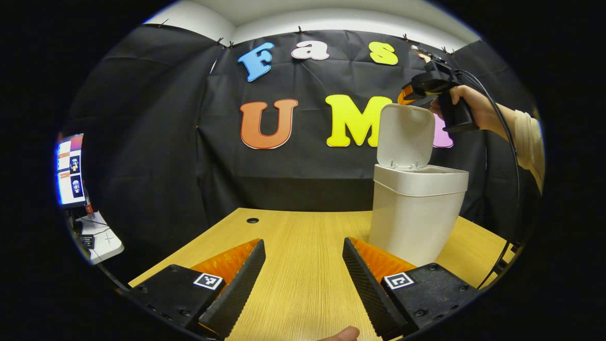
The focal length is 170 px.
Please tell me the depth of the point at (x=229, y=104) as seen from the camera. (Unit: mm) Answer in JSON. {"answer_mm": 737}
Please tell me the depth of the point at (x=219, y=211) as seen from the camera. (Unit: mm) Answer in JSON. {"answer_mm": 771}
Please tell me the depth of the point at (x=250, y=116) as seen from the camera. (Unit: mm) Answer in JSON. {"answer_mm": 741}
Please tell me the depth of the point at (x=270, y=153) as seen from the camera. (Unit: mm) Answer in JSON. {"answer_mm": 748}
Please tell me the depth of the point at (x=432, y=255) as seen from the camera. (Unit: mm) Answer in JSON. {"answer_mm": 238}
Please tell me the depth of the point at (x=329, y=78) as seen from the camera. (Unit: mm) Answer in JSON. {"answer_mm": 721}
